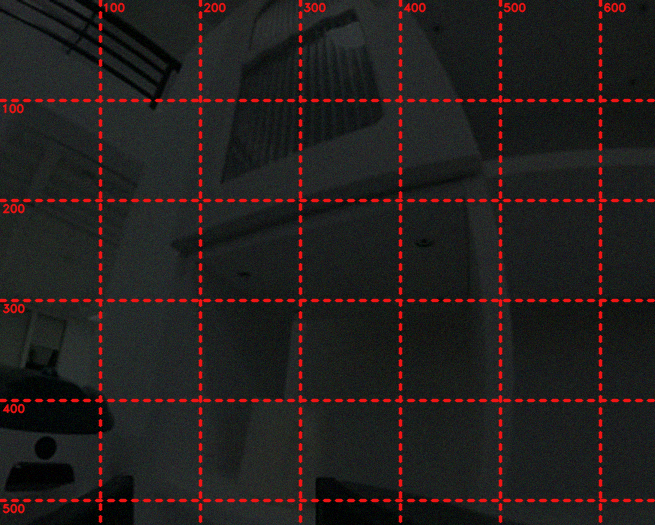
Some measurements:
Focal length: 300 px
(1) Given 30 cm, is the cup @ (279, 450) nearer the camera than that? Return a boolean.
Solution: true
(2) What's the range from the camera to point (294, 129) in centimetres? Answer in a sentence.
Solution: The estimated depth of point (294, 129) from the camera is 29.8 cm.
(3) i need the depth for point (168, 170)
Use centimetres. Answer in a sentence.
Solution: The range from the camera to point (168, 170) is 128.3 cm.
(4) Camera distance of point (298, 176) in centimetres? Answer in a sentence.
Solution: The distance from the camera to point (298, 176) is 26.0 cm.
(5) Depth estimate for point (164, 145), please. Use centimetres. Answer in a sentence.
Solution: Point (164, 145) is at a depth of 147.7 cm.
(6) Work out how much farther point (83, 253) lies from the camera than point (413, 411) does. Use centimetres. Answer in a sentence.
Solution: Relative to the camera, point (83, 253) is deeper than point (413, 411) by 200.7 cm.
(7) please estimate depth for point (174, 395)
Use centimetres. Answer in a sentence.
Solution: Point (174, 395) appears at a camera distance of 24.1 cm.
